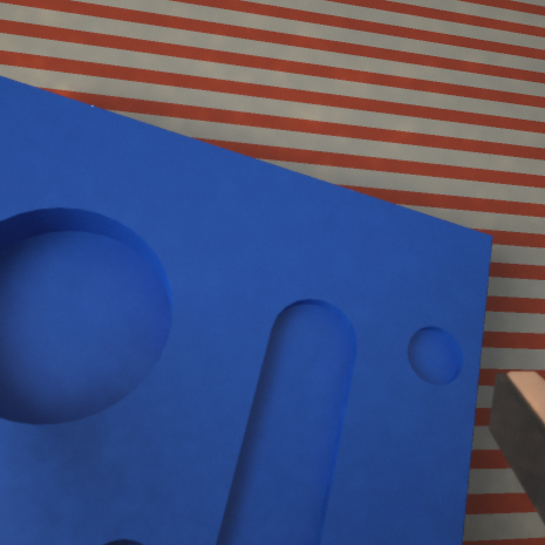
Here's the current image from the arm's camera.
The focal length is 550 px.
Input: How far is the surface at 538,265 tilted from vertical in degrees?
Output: 90
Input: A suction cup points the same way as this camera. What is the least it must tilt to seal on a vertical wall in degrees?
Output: 67
